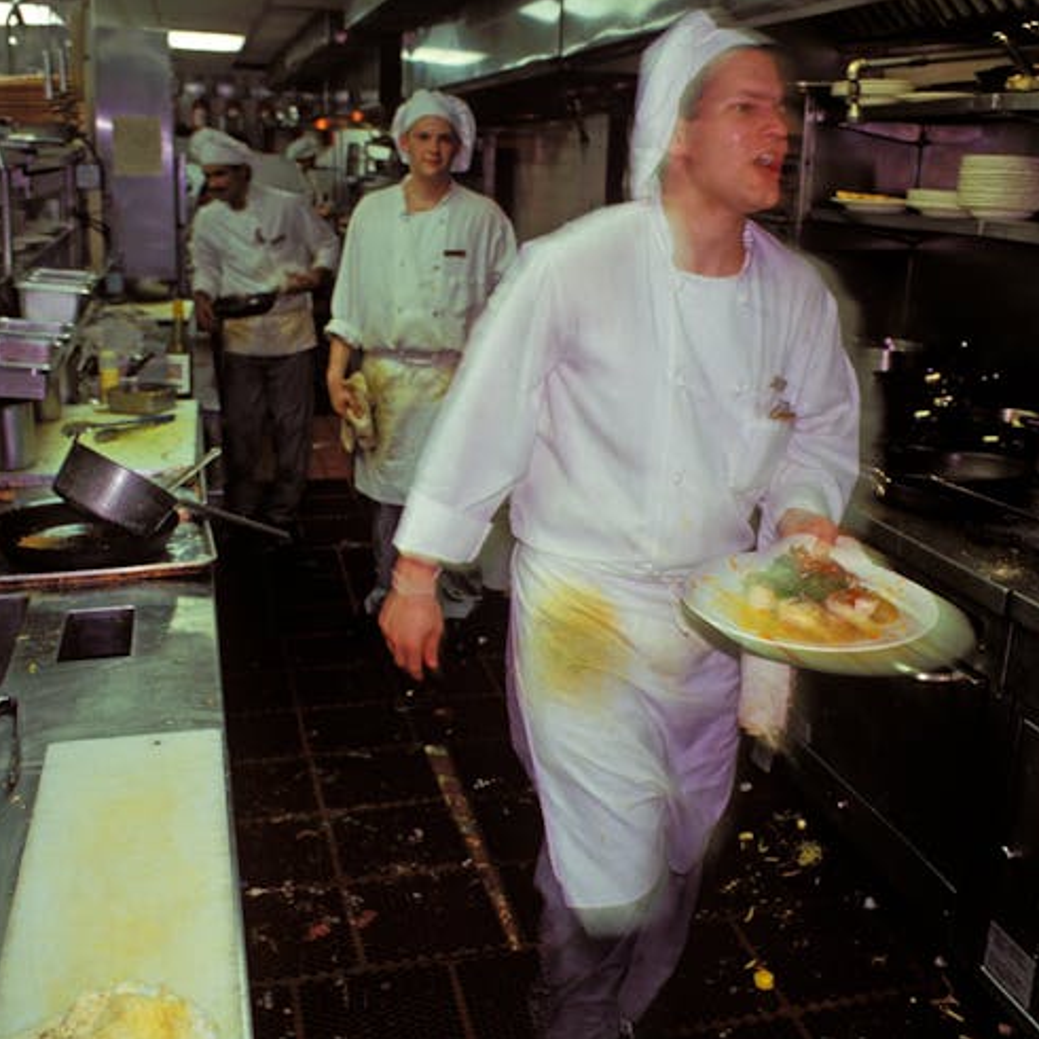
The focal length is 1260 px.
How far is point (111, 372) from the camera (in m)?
4.871
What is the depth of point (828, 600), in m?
2.393
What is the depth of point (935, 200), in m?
3.840
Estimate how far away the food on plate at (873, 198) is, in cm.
412.5
